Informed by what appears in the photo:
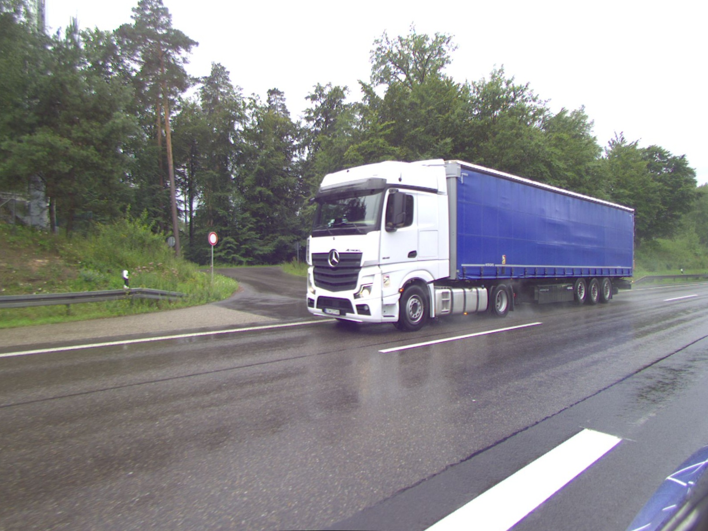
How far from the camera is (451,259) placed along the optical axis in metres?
10.8

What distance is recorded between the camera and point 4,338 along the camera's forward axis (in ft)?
28.0

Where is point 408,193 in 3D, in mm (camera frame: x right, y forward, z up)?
(1165, 9499, 1484)

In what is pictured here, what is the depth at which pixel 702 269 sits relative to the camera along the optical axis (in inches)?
2230

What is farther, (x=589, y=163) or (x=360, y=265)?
(x=589, y=163)

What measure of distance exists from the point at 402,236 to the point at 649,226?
6129 centimetres

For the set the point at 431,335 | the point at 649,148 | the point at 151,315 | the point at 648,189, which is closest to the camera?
the point at 431,335

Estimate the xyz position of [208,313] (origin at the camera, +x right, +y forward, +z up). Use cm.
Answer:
(-436, 1291, -138)

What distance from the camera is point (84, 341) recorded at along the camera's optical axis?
8198 millimetres

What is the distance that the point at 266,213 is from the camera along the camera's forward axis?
5702 cm

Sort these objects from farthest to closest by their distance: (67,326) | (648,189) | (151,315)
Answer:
(648,189)
(151,315)
(67,326)

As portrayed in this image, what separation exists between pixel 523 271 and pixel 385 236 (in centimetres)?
580

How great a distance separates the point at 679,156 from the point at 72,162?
69.9 m

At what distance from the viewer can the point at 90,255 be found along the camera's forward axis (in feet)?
50.4

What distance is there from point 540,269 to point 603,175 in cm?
3359

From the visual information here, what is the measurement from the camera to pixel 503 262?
485 inches

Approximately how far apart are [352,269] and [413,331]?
1.88 meters

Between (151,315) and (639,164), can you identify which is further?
(639,164)

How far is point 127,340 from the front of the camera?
27.2ft

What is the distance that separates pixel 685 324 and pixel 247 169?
53073mm

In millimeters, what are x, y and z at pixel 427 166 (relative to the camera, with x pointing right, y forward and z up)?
(1696, 10342, 2228)

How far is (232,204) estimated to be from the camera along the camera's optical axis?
53928mm
